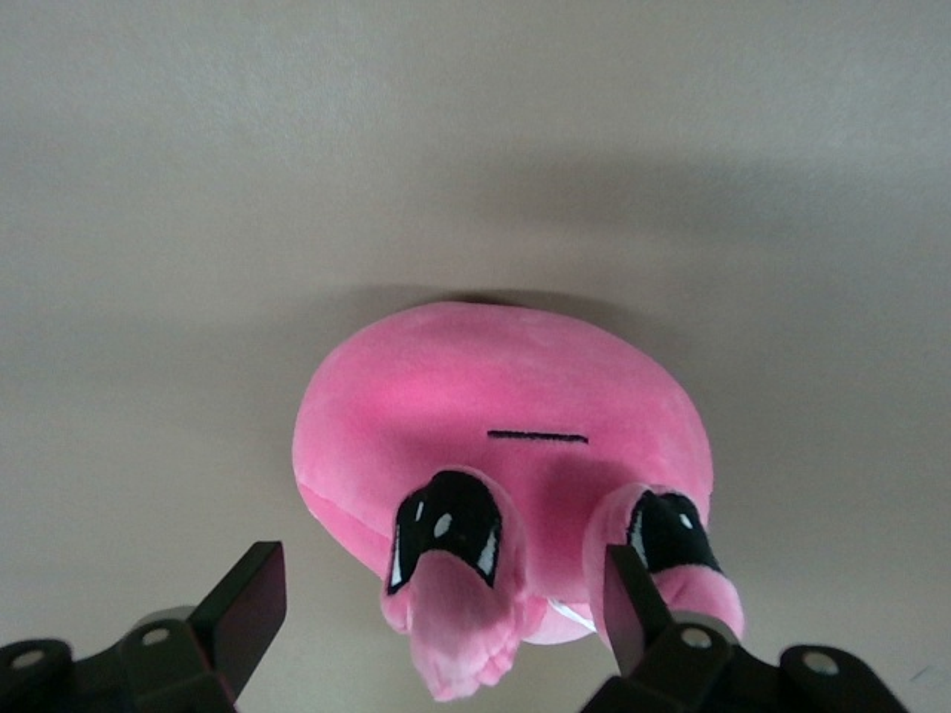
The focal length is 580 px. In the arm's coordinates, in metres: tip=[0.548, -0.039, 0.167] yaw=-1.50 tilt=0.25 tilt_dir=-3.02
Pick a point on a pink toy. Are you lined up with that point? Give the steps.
Pink toy: pixel (483, 444)
Going straight down, the gripper lands at: (444, 580)
Offset right in the image: about 0.012 m
Offset up in the image: about 0.019 m
Image right, in the arm's axes = (cos(yaw), sin(yaw)) = (cos(-1.50), sin(-1.50)) = (0.071, -0.997)
Image up, in the arm's axes = (-sin(yaw), cos(yaw)) = (0.997, 0.071)
Move = offset right * image right + offset up * image up = 0.012 * (0.071, -0.997) + 0.019 * (0.997, 0.071) = (0.020, -0.011) m
Target = tip + move = (0.548, -0.039) + (0.020, -0.011) = (0.568, -0.050) m
Distance to move = sqrt(0.020^2 + (-0.011)^2) = 0.023 m
Lined up (within 0.02 m)? 0.023 >= 0.02, so no
